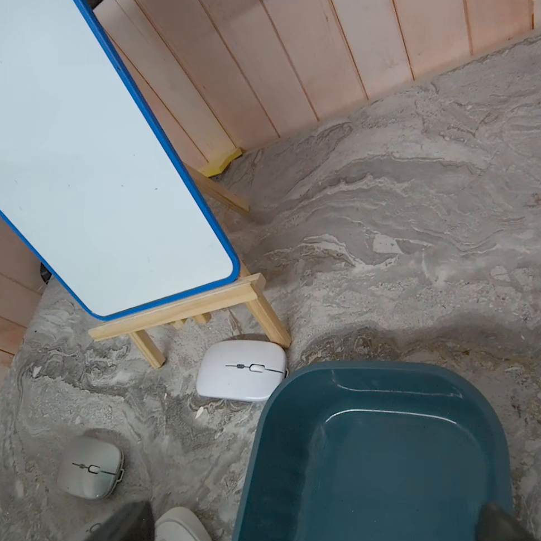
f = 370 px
Robot, how far are your fingertips from the wooden easel (cm)? Number only. -> 28.8
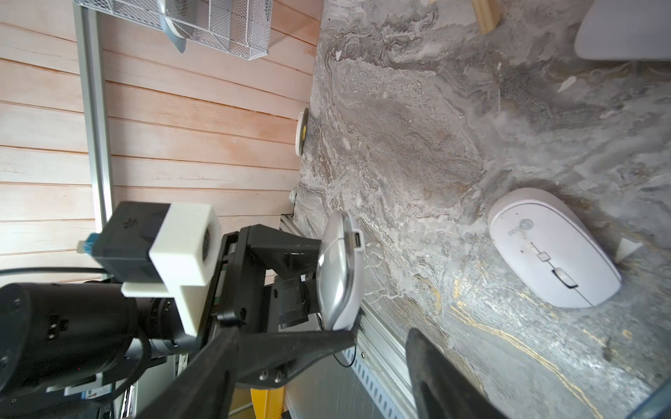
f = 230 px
Robot, how far are your fingertips from the white mouse at 548,248 (cm)? Number only. -> 21.3
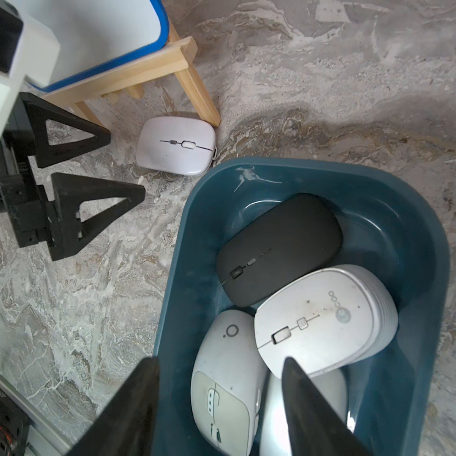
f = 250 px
Robot, how far are your fingertips from the white mouse at 230,369 (cm)? Number only. -> 12.3
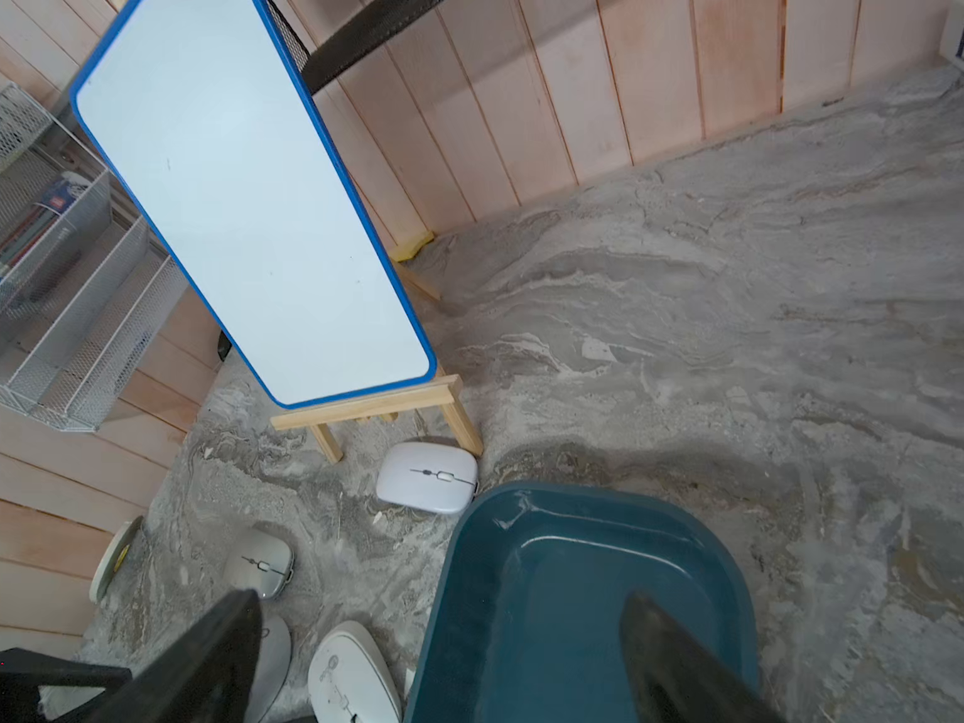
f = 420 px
Robot, how far are your fingertips from the oval white mouse at 352,692 (cm)? Number only. -> 29.4
